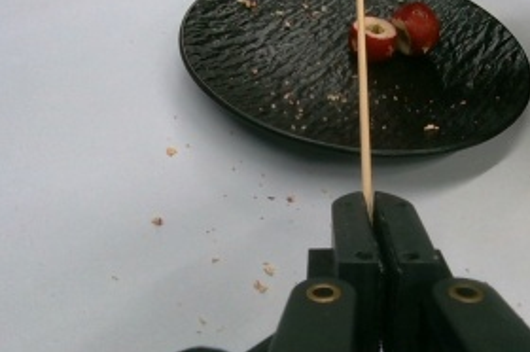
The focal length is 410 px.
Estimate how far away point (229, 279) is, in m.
0.16
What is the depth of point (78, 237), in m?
0.17
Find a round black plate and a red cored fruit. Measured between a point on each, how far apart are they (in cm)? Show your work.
Round black plate: pixel (265, 52), depth: about 24.7 cm
Red cored fruit: pixel (415, 19), depth: about 24.0 cm
Offset in the image plane: about 9.0 cm
Depth offset = 24.7 - 24.0 = 0.7 cm
Straight-line distance = sqrt(offset in the image plane^2 + depth offset^2) = sqrt(9.0^2 + 0.7^2) = 9.0 cm
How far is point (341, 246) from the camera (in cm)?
8.4
